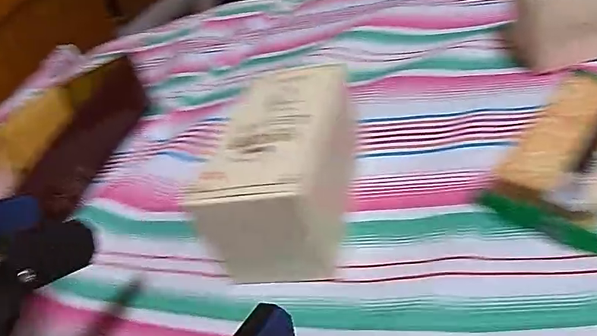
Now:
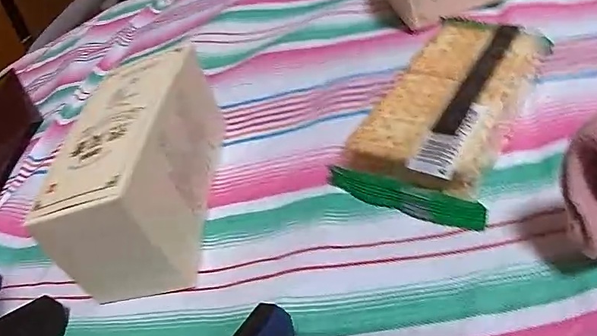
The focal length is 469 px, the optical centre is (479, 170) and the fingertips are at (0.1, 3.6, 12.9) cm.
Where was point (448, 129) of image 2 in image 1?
[578, 169]
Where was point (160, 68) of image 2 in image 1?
[317, 80]
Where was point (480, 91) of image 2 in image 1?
out of view
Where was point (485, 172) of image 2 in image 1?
out of view
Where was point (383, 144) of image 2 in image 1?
[526, 176]
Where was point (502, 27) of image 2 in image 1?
out of view
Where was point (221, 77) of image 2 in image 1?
[356, 92]
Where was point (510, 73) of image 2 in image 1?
out of view
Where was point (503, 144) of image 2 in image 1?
out of view
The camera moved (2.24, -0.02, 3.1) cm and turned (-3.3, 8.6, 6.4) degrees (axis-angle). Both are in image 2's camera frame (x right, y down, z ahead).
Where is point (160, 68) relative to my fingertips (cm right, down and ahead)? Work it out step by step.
Same point in image 1: (317, 80)
Lens distortion: too large to triangulate
Depth: about 15.5 cm
Right of the camera: about -13.0 cm
Down from the camera: about -4.2 cm
From the fingertips = (right, down, depth) - fingertips = (-13.0, -4.2, 15.5) - (0.1, 3.6, 12.9) = (-13.1, -7.8, 2.6) cm
Between the fingers? no
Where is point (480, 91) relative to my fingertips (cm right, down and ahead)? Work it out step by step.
Same point in image 1: out of view, so can't triangulate
Depth: about 16.9 cm
Right of the camera = (x - centre x) * depth / focal length = (480 - 479) * 16.9 / 469 = 0.0 cm
Down from the camera = (y - centre y) * depth / focal length = (91 - 170) * 16.9 / 469 = -2.8 cm
From the fingertips = (right, down, depth) - fingertips = (0.0, -2.8, 16.9) - (0.1, 3.6, 12.9) = (-0.1, -6.4, 4.0) cm
Between the fingers? no
